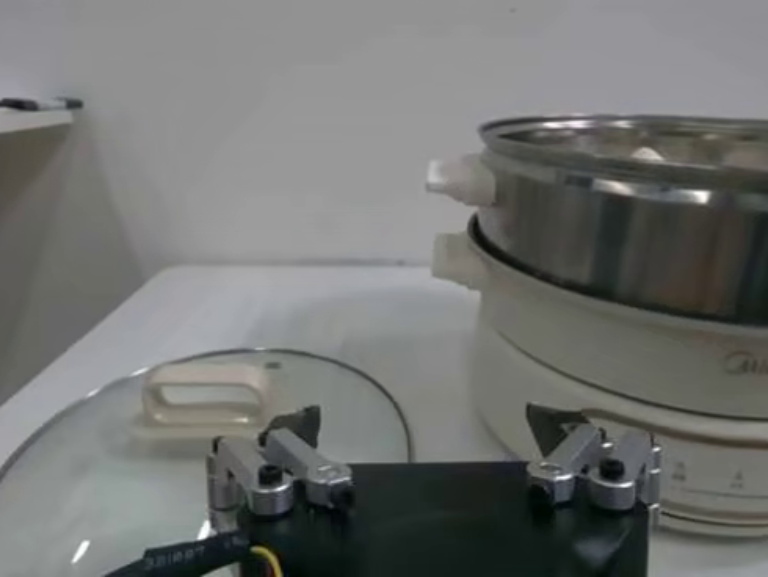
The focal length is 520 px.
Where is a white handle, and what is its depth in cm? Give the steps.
Location: (185, 375)
Edges: (143, 395), (268, 395)
Size in pixels = 268 - 143 = 125 px
Actual size ~ 8.8 cm
Depth = focal length * actual size / size in pixels = 520 * 8.8 / 125 = 36.6 cm
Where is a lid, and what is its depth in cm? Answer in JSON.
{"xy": [96, 493], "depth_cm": 34.1}
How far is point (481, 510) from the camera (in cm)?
14.8
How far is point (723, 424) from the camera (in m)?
0.27
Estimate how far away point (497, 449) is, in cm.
38.7
